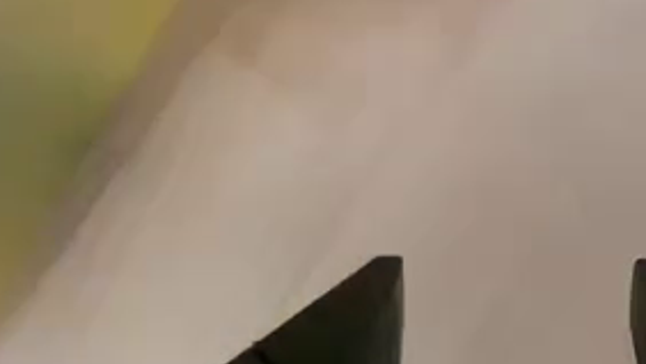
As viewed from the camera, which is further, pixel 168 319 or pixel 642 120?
pixel 168 319

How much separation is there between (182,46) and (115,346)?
0.220 feet

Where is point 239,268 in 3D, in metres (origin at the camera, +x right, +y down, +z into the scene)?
(-0.017, 0.019, 0.165)

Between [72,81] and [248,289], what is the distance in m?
0.06

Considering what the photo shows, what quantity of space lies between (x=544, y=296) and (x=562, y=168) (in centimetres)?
2.7

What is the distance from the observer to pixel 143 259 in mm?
170

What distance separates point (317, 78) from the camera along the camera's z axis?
0.529 ft

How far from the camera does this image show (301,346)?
0.252 ft

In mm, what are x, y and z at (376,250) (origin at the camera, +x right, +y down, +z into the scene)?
(12, 15, 159)

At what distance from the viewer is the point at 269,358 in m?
0.07

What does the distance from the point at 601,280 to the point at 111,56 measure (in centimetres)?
11.0

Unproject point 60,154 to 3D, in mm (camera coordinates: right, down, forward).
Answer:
(-53, -6, 163)

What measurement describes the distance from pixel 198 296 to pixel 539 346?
7.4 cm

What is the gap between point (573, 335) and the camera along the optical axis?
0.15 metres

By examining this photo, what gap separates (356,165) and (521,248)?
3.9 centimetres

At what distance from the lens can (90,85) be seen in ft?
0.51

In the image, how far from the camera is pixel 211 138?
0.17 metres

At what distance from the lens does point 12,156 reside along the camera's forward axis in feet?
0.48

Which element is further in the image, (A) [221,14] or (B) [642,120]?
(A) [221,14]

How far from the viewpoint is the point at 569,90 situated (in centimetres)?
14.9
